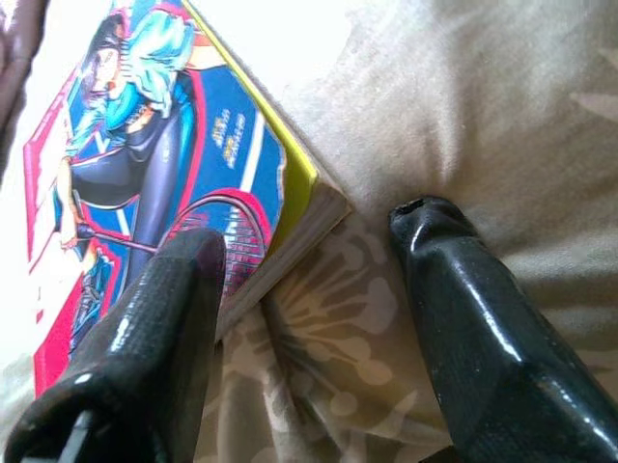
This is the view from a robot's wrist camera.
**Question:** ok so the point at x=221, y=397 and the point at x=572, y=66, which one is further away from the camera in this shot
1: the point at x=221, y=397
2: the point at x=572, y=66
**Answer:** 1

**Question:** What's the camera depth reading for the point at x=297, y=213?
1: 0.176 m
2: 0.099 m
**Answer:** 2

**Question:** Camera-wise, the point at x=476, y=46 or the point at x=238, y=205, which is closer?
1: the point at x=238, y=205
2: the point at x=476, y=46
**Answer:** 2

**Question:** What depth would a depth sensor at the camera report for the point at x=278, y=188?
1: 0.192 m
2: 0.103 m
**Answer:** 2

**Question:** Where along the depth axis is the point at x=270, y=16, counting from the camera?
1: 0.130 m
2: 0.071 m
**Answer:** 1

